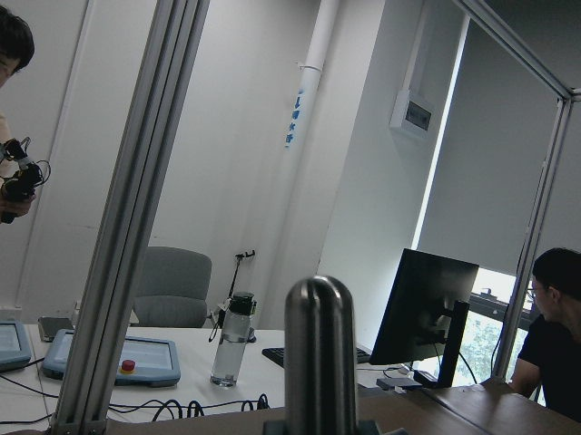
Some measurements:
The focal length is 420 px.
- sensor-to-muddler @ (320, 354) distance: 0.1 m.
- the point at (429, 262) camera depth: 1.2 m.
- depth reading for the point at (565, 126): 1.3 m.
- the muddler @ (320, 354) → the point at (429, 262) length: 1.2 m.
